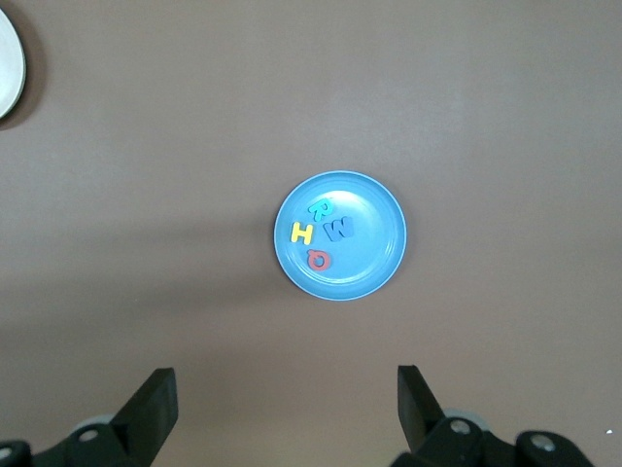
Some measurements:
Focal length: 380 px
The tool-frame vertical offset from the gripper line to the blue plate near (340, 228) comes out to 2.2 cm up.
Ignoring sideways offset, the blue plate is ahead of the fingertips along the approach axis by 41.6 cm.
